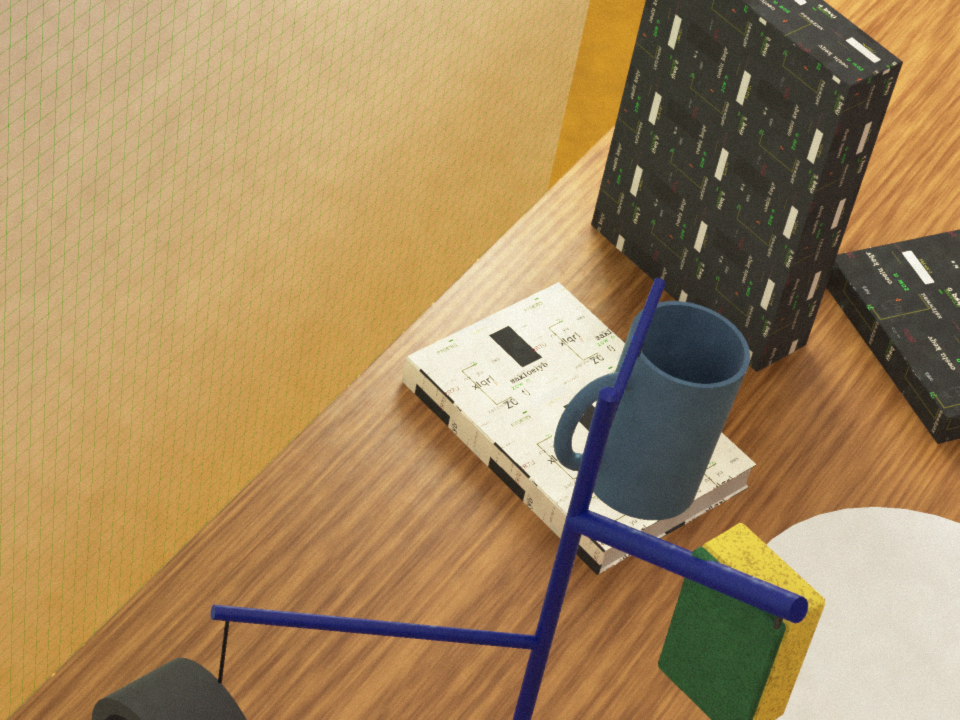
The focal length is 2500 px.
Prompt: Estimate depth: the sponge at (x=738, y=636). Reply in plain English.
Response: The sponge at (x=738, y=636) has a depth from the camera of 1.21 m.

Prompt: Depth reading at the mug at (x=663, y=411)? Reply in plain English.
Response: By my estimate, the mug at (x=663, y=411) is 1.32 m from the camera.

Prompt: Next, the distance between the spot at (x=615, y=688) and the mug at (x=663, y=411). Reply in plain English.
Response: A straight line from the spot at (x=615, y=688) to the mug at (x=663, y=411) would be 0.35 m long.

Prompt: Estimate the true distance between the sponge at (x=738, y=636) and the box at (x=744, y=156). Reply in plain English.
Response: Straight-line distance, the sponge at (x=738, y=636) to the box at (x=744, y=156): 0.62 m.

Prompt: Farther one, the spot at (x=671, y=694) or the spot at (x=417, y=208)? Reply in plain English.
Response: Checking the spot at (x=671, y=694) against the spot at (x=417, y=208), the farther from the camera turns out to be the spot at (x=417, y=208).

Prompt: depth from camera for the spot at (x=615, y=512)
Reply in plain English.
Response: From the lens, the spot at (x=615, y=512) is about 1.70 m away.

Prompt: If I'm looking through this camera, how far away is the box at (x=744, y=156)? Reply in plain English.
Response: The image puts the box at (x=744, y=156) at a depth of 1.76 m.

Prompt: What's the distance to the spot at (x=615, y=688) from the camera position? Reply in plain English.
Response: The z-distance from the camera to the spot at (x=615, y=688) is 1.62 m.

